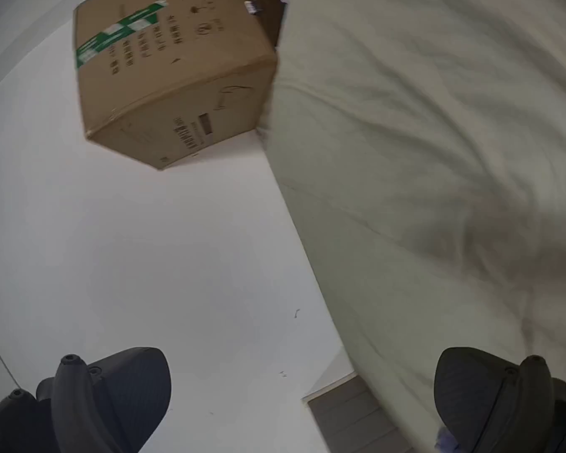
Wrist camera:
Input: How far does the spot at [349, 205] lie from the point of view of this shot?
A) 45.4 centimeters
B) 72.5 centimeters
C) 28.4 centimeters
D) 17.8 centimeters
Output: A) 45.4 centimeters
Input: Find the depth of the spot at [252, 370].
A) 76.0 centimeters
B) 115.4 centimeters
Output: B) 115.4 centimeters
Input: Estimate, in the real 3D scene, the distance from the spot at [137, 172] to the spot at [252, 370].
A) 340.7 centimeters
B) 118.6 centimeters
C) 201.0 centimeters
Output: B) 118.6 centimeters
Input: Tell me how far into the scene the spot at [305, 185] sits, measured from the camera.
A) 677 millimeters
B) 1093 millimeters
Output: A) 677 millimeters
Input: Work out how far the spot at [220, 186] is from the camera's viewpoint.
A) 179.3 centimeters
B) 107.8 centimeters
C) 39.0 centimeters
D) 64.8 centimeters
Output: B) 107.8 centimeters
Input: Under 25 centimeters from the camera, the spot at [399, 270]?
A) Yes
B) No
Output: B) No
